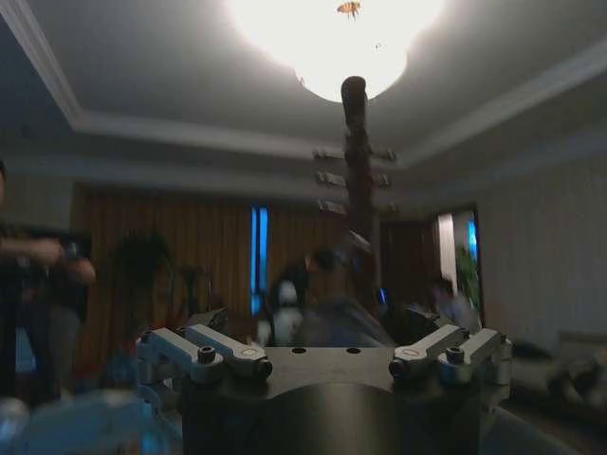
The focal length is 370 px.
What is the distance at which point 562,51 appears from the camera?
2.38 meters

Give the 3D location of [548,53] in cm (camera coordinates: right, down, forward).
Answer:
(163.5, -116.2, 240.3)

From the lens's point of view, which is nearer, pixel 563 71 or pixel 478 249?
pixel 563 71

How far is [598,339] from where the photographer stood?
316.3cm

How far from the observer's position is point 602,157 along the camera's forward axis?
10.668ft

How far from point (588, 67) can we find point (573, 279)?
6.434 feet

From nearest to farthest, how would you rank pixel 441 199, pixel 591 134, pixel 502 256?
pixel 591 134 < pixel 502 256 < pixel 441 199

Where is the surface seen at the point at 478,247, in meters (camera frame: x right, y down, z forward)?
(2.170, 0.208, 4.466)

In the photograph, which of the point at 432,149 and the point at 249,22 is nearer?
the point at 249,22

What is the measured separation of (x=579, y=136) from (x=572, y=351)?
1975 millimetres

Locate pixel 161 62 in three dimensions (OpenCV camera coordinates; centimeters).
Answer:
(-91.4, -112.6, 245.8)

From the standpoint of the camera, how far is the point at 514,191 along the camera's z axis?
13.372 feet

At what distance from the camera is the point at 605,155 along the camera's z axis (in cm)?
323.4

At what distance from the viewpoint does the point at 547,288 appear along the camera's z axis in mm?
3670

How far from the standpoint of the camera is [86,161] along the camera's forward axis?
3871 millimetres

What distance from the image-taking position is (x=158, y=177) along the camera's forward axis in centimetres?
406.7

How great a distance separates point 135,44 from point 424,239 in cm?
416.8

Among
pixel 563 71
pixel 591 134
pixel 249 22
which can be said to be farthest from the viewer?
pixel 591 134

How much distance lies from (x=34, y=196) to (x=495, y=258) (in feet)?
16.35

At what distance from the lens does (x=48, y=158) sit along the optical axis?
3732 millimetres

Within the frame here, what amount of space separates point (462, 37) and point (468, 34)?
1.30 inches

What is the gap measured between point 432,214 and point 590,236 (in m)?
2.09

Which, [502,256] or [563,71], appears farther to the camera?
[502,256]
